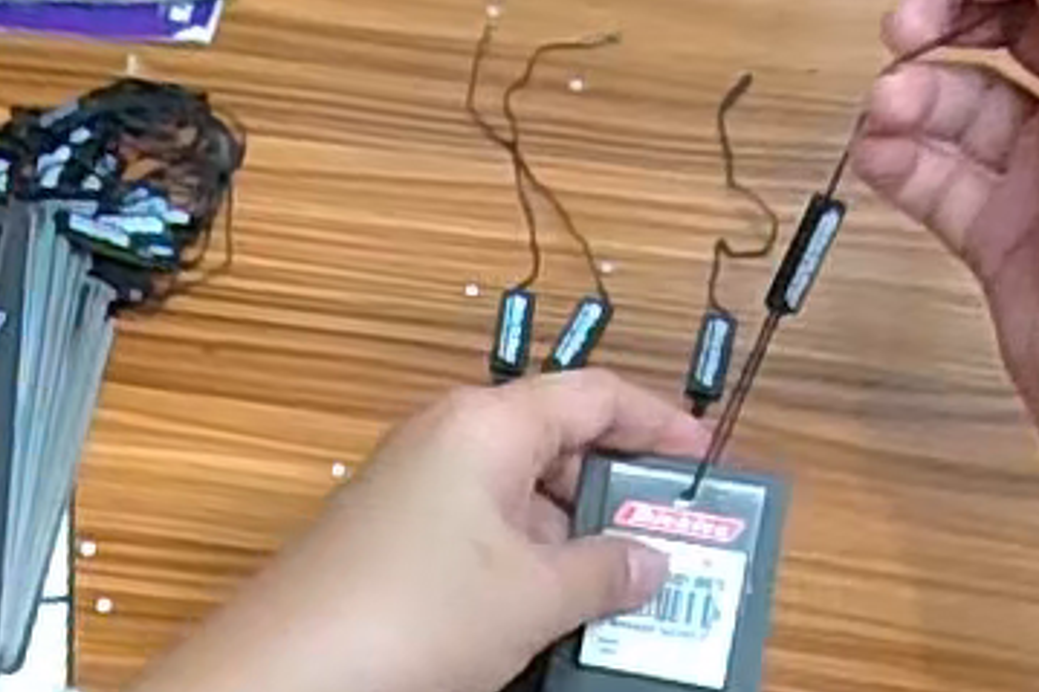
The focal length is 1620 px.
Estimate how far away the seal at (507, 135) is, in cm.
48.4
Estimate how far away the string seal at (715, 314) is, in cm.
47.0
